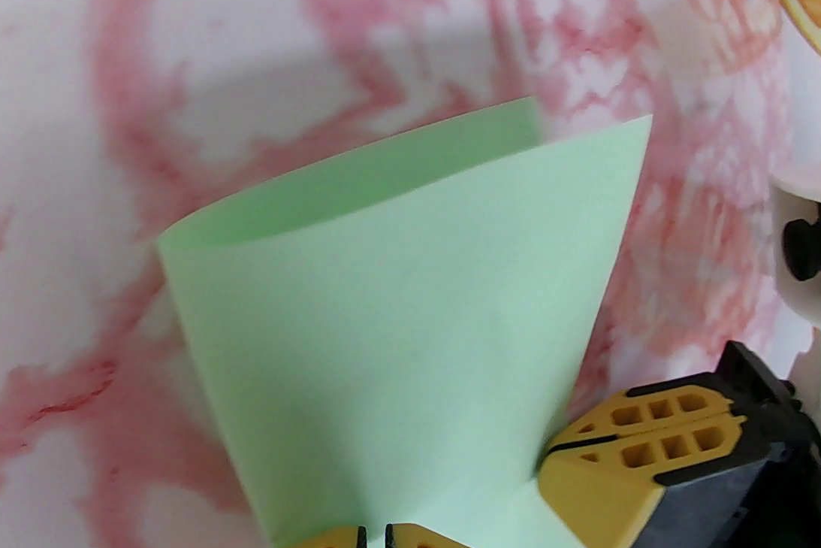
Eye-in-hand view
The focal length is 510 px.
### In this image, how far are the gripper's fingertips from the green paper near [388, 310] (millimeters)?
43 millimeters

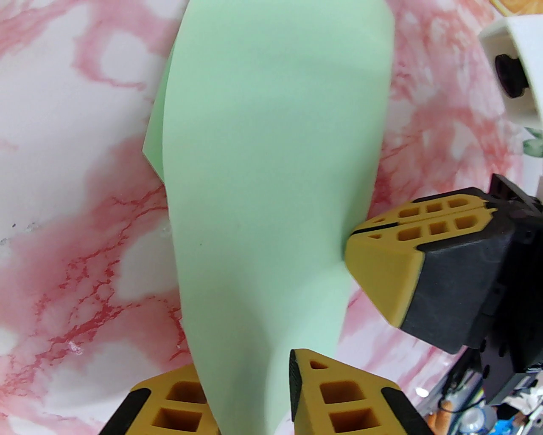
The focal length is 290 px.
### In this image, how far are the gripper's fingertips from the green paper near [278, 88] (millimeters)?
93 millimeters

